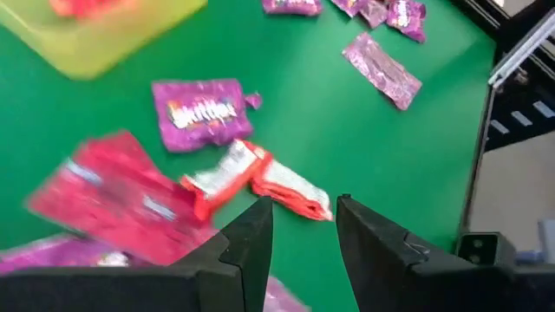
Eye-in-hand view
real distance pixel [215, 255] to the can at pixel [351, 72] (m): not in frame
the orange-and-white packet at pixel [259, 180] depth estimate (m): 0.252
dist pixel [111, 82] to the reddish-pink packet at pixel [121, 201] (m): 0.111
